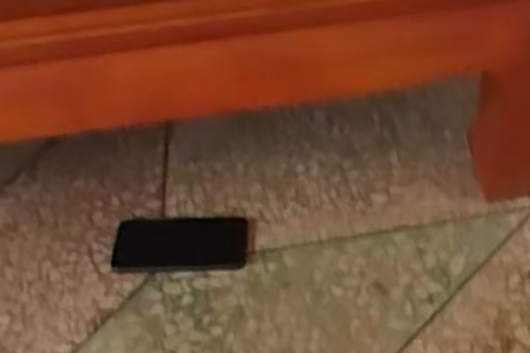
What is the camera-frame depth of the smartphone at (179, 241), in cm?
100.1
